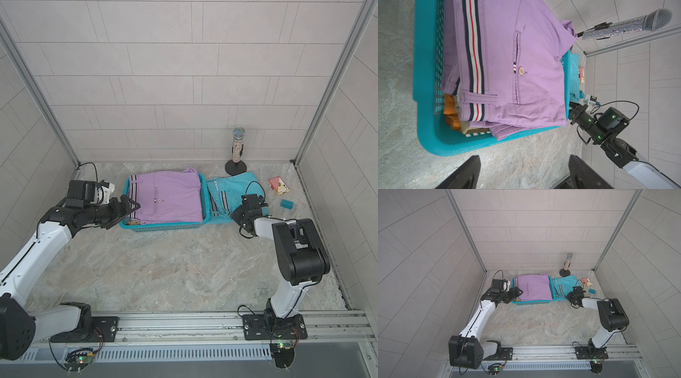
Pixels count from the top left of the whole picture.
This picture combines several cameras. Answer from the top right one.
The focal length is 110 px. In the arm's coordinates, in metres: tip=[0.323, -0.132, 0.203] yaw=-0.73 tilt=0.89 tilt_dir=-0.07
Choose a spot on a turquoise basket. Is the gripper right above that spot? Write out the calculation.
Turquoise basket: at (425, 65)
Going straight down, the gripper lands at: (484, 132)
Offset right in the image ≈ -0.067 m
Offset up in the image ≈ 0.082 m
Image right, in the arm's axes = (cos(yaw), sin(yaw)) = (cos(-0.73), sin(-0.73)) = (0.745, -0.667)
Image up, in the arm's axes = (-sin(yaw), cos(yaw)) = (0.667, 0.745)
Move = offset right × image right + offset up × image up = -0.067 × (0.745, -0.667) + 0.082 × (0.667, 0.745) = (0.005, 0.106) m
New position = tip + move = (0.323, -0.132) + (0.005, 0.106) = (0.328, -0.026) m
Length of the move = √(0.005² + 0.106²) = 0.106 m
Lined up (within 0.02 m)? 0.106 ≥ 0.02, so no
